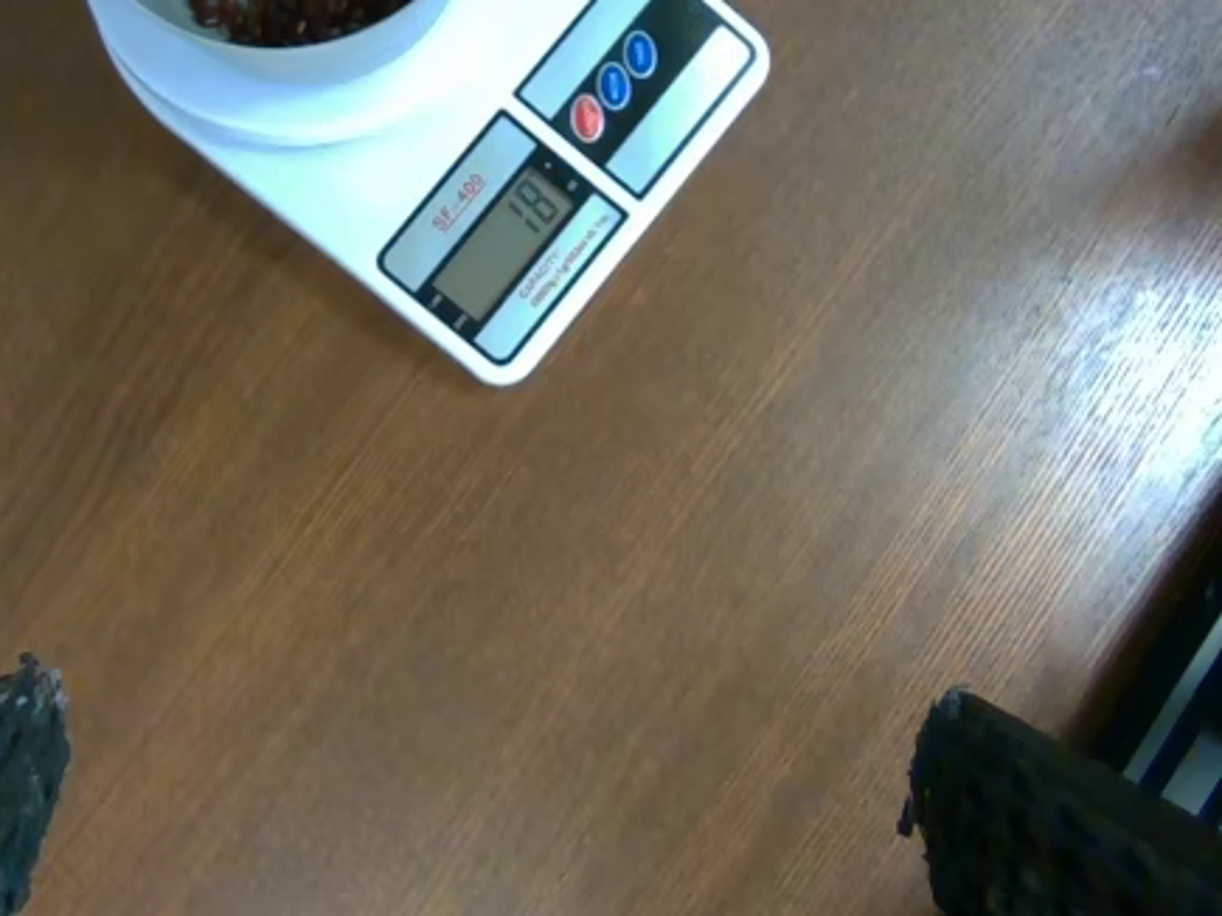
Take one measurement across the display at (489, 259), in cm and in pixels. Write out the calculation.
Physical size ≈ 5.1 cm
Edges: (456, 302), (551, 184)
Size in the image = √((551 - 456)² + (302 - 184)²) = 151 px
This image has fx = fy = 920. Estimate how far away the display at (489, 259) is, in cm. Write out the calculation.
Depth = focal length × physical size / size in the image = 920 × 5.1 / 151 = 31.1 cm
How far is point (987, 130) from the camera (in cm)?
32.6
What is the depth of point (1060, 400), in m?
0.316
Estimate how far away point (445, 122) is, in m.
0.301
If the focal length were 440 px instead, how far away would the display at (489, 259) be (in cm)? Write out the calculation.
Depth = focal length × physical size / size in the image = 440 × 5.1 / 151 = 14.9 cm
